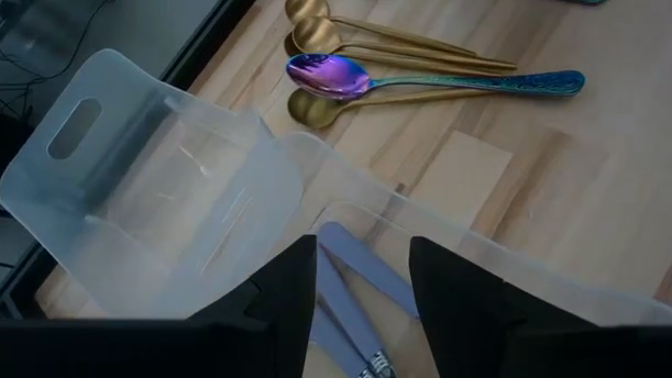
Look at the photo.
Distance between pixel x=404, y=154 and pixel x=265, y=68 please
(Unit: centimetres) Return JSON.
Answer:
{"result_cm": 16.1}
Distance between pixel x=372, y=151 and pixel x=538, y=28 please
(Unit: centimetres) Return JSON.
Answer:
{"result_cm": 14.7}
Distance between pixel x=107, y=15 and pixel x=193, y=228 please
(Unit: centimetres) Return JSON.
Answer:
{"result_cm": 225.4}
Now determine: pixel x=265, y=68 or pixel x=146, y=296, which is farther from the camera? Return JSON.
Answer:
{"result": "pixel x=265, y=68"}
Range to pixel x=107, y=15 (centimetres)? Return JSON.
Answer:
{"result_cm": 196.2}
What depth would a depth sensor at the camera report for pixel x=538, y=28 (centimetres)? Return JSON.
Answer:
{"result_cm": 25.4}
